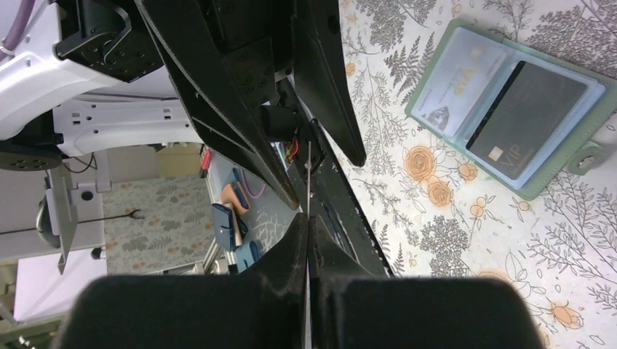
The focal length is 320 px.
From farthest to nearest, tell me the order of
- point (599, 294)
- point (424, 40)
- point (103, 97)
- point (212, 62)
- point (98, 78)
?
1. point (103, 97)
2. point (424, 40)
3. point (98, 78)
4. point (599, 294)
5. point (212, 62)

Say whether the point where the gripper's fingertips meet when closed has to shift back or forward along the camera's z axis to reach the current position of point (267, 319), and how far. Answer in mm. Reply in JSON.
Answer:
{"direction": "back", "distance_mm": 108}

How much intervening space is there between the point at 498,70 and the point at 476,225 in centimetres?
14.4

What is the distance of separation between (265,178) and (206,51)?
0.07m

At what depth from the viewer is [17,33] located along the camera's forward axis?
0.25 metres

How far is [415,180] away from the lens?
0.36 meters

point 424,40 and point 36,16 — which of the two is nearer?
point 36,16

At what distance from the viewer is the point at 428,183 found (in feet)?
1.14

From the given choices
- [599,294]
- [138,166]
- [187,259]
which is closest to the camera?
[599,294]

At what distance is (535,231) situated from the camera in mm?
264

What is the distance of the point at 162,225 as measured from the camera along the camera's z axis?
7.123ft

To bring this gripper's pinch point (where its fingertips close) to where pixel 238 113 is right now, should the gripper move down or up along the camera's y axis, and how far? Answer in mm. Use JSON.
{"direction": "up", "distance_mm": 50}

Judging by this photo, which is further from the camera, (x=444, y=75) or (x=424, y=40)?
(x=424, y=40)

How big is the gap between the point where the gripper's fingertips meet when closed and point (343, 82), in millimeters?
76

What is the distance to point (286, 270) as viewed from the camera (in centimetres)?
7.8

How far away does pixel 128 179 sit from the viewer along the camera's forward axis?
2264 millimetres

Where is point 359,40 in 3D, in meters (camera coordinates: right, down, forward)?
(0.064, -0.185, 0.422)

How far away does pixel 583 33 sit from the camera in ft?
0.76

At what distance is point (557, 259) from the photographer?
0.827 ft

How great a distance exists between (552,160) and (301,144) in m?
0.36

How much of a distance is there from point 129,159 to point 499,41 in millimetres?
2502

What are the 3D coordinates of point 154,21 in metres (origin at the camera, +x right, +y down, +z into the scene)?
(-0.061, -0.061, 0.121)

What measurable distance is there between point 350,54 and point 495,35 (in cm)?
20.0

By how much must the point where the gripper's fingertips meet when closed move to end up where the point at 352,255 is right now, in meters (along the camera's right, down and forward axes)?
(0.061, 0.095, 0.311)

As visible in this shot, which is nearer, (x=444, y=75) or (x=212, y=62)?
(x=212, y=62)

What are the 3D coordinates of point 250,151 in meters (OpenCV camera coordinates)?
(-0.034, -0.015, 0.178)

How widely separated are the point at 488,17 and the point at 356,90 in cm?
18.2
